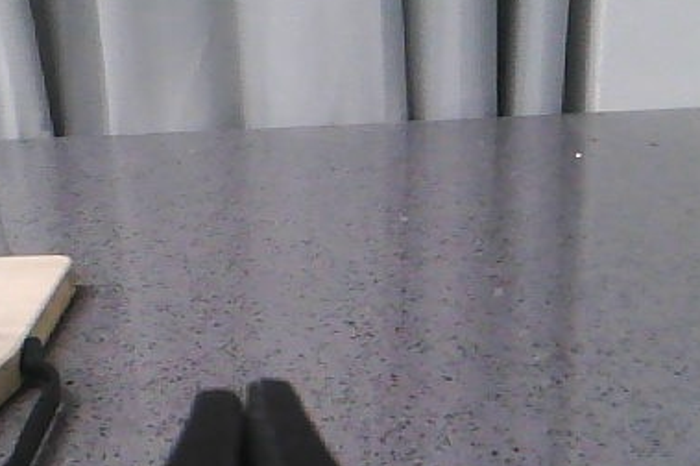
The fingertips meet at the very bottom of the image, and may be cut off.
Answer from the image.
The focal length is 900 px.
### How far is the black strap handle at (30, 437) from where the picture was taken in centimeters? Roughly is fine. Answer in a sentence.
It's roughly 30 cm from the lens.

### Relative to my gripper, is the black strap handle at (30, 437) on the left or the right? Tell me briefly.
Should be left.

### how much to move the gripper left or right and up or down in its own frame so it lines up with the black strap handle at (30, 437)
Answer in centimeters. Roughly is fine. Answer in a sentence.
Move the gripper 7 cm to the left and 11 cm down.

